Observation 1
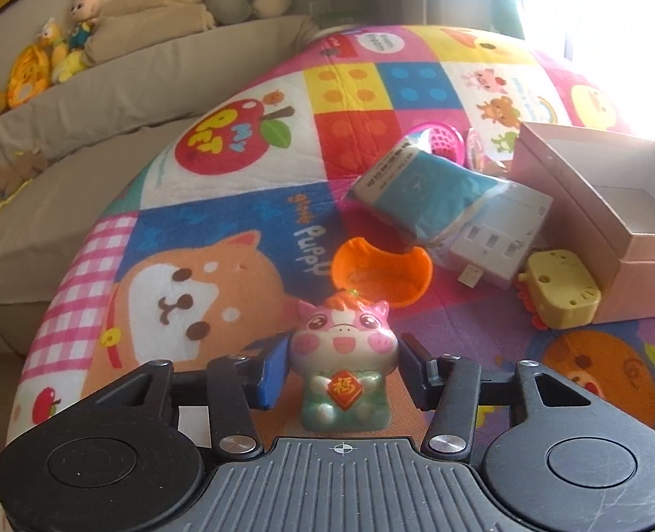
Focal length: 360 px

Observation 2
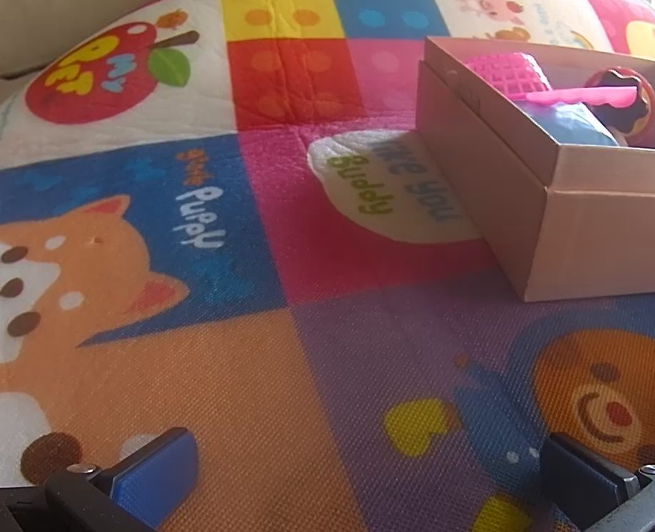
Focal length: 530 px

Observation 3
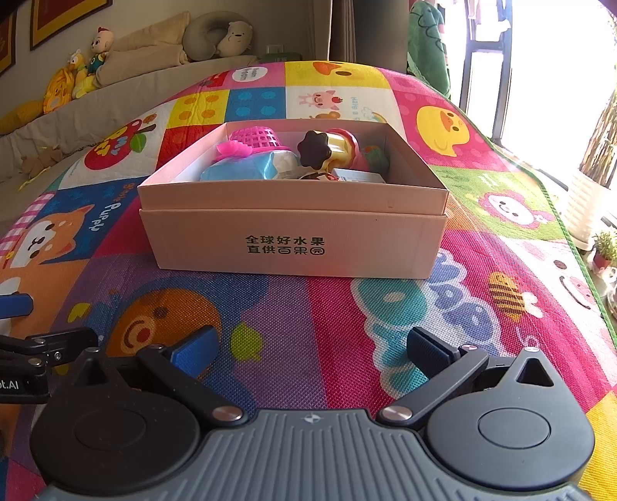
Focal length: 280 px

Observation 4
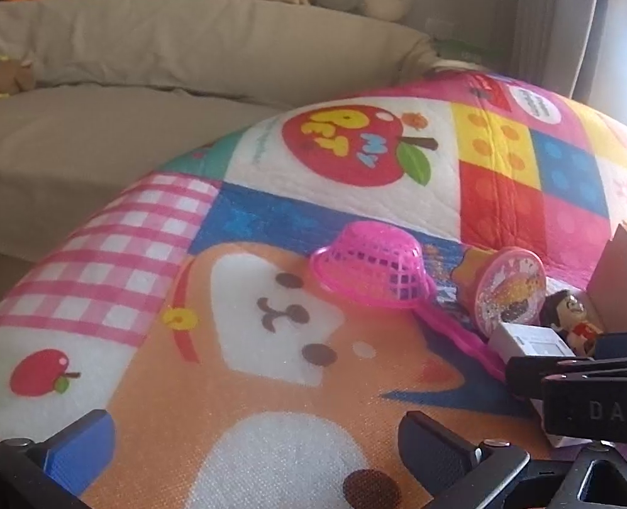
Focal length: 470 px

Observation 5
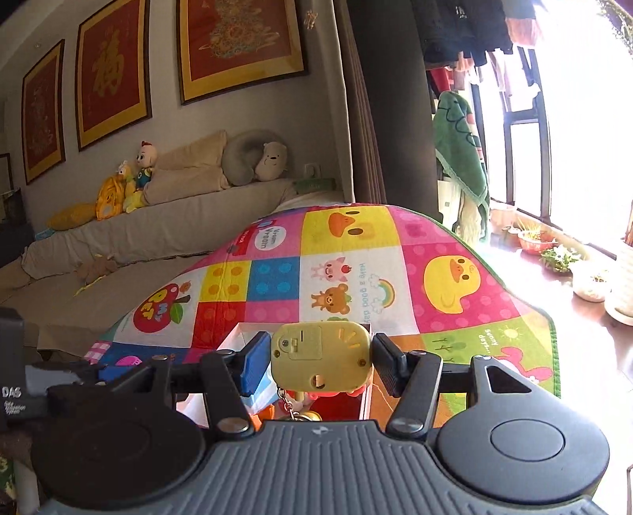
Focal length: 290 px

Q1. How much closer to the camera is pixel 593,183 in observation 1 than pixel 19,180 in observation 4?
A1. 12.2 inches

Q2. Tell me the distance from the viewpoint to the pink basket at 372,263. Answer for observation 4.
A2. 10.5 inches

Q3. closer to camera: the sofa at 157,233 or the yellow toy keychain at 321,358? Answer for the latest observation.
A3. the yellow toy keychain

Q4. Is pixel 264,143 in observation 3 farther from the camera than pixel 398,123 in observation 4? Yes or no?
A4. no

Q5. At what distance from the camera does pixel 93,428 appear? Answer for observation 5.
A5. 1.7 inches

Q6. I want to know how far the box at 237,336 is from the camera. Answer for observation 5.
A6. 16.1 inches

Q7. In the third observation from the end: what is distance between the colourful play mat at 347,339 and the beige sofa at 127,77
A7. 54.9 inches

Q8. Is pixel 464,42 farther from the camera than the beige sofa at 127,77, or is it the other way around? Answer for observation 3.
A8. pixel 464,42

